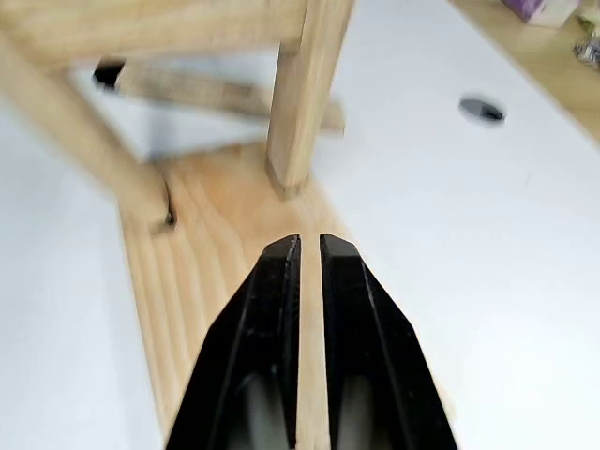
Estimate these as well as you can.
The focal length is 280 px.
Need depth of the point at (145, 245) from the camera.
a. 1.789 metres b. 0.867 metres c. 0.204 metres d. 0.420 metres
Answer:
c. 0.204 metres
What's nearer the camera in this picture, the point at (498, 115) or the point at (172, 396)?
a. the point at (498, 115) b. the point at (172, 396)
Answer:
b. the point at (172, 396)
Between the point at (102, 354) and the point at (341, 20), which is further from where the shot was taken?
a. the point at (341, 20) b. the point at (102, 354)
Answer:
b. the point at (102, 354)
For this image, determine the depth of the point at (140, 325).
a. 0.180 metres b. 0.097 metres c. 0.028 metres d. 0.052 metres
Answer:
a. 0.180 metres
